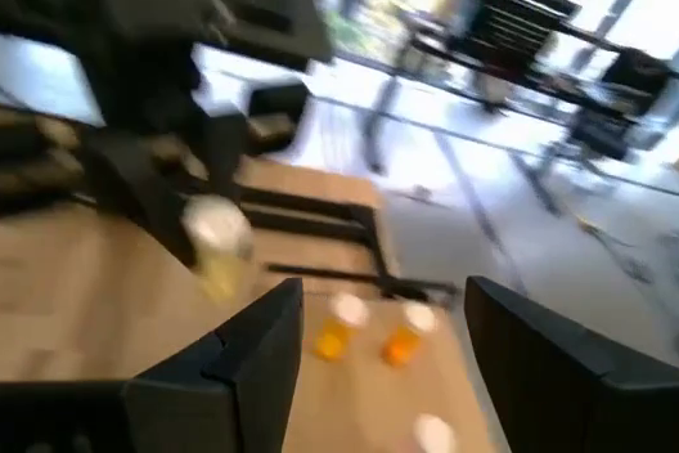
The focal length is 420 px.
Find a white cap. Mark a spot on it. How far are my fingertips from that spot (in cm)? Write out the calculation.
Where the fingertips would meet: at (391, 293), depth ~ 10.9 cm
White cap: at (350, 310), depth ~ 31.9 cm
Ahead = object depth - fingertip depth = 31.9 - 10.9 = 21.0 cm
Right of the fingertips ~ -1.1 cm
Down from the fingertips ~ 4.9 cm
Straight-line distance = sqrt(ahead**2 + right**2 + down**2) = sqrt(21.0**2 + (-1.1)**2 + 4.9**2) = 21.6 cm
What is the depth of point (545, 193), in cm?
310.8
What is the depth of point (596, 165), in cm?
353.6
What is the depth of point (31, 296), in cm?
44.7
